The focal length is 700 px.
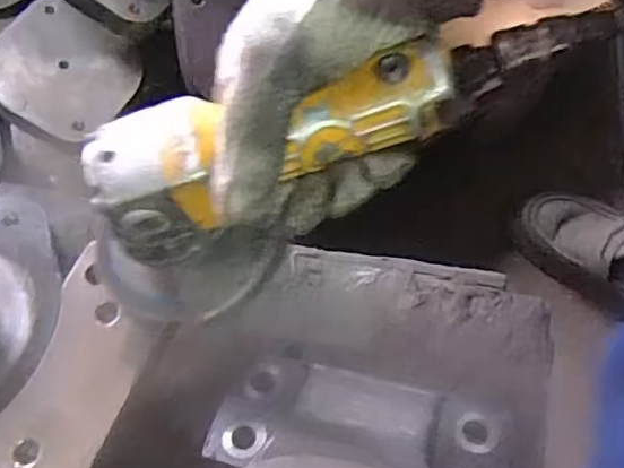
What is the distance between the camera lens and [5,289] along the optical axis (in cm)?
40.6

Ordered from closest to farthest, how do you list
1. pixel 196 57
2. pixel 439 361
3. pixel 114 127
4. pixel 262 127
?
pixel 262 127, pixel 114 127, pixel 439 361, pixel 196 57

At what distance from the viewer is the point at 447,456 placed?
0.34m

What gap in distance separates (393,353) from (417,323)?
23mm

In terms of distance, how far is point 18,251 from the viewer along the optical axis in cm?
41.3

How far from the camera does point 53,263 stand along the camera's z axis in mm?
405

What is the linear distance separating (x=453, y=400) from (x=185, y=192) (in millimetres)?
173

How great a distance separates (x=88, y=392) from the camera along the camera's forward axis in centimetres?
35.0

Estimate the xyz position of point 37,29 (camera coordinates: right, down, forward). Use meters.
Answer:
(-0.257, -0.191, 0.649)

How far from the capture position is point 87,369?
0.35 meters

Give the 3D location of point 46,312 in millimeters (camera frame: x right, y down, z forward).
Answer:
(-151, 45, 397)

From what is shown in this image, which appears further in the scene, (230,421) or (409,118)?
(230,421)

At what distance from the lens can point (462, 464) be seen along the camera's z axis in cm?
33.6

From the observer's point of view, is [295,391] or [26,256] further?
[26,256]

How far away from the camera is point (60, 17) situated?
2.161 feet

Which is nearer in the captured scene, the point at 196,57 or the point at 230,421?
the point at 230,421

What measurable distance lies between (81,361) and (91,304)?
0.098ft

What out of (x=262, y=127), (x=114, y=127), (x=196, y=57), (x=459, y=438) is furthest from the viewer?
(x=196, y=57)

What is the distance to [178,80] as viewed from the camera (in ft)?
2.14

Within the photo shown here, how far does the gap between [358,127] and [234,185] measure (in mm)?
59

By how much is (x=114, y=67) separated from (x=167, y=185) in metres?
0.39

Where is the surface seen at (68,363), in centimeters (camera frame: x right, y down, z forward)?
(-12.4, 6.6, 35.5)

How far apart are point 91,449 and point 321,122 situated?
194mm
